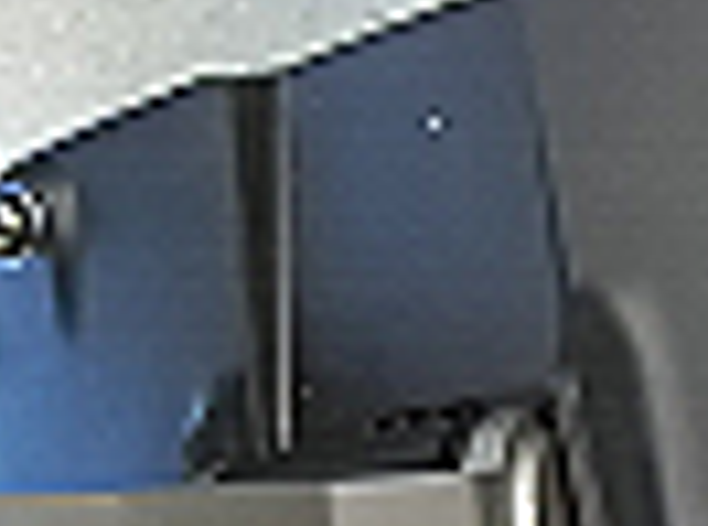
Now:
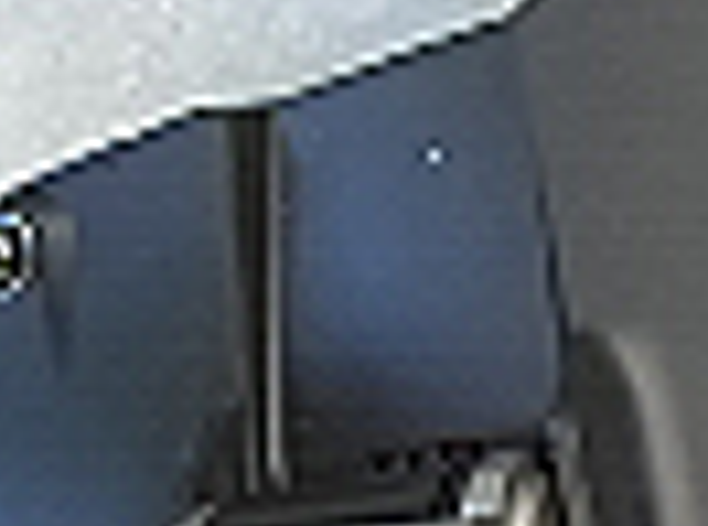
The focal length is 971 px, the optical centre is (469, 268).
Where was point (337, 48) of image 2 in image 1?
[341, 20]
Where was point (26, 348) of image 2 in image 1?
[35, 317]
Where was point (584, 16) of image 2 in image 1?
out of view
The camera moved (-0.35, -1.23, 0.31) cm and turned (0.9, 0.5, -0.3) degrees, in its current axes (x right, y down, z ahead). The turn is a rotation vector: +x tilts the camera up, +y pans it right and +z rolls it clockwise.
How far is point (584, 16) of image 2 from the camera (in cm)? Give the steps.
Match in image 1: out of view, so can't triangulate
Depth by eye: about 50.4 cm
